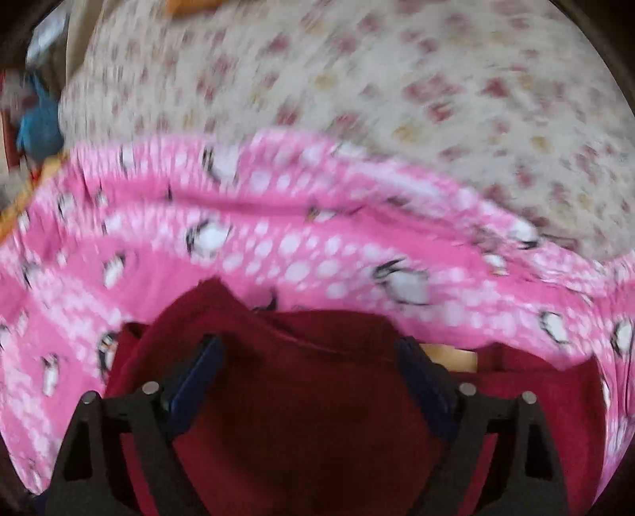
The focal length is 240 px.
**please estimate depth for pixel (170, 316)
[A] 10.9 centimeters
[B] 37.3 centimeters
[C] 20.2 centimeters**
[A]

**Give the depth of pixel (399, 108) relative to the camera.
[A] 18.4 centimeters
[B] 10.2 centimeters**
[A]

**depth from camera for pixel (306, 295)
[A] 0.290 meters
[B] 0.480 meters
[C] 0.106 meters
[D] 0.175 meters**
[D]

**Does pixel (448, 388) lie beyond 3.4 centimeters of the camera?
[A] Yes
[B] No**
[A]

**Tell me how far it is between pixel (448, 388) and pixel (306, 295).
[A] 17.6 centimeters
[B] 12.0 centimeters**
[B]

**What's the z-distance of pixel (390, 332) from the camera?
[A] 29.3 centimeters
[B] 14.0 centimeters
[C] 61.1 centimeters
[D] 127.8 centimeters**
[B]

